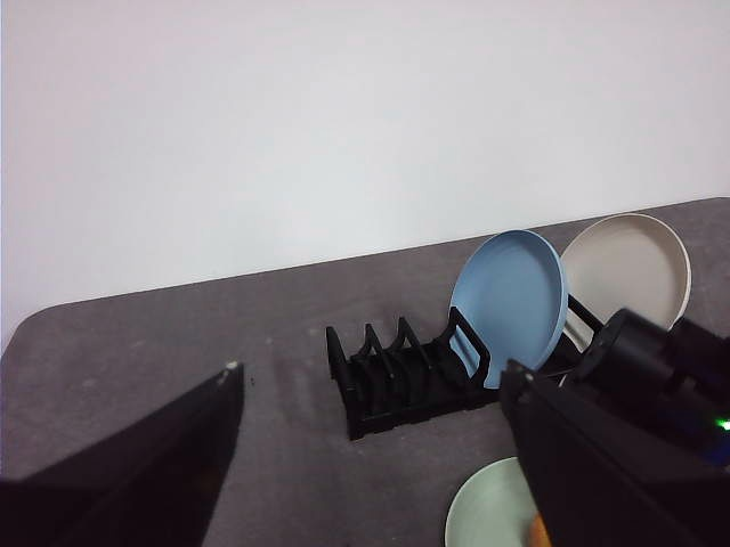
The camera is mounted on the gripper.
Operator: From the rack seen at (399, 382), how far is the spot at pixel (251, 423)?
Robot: approximately 7.3 in
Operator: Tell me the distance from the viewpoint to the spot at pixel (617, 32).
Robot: approximately 33.8 in
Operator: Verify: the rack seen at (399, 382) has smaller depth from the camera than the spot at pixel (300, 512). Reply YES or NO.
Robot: NO
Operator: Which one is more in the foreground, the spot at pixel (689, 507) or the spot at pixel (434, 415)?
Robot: the spot at pixel (689, 507)
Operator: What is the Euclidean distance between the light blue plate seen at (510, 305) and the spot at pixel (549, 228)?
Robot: approximately 16.5 in
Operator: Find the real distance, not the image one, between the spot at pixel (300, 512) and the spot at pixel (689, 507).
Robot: approximately 20.1 in
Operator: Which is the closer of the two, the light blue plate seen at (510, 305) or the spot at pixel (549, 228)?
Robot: the light blue plate seen at (510, 305)
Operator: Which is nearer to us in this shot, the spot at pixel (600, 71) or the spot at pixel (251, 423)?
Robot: the spot at pixel (251, 423)
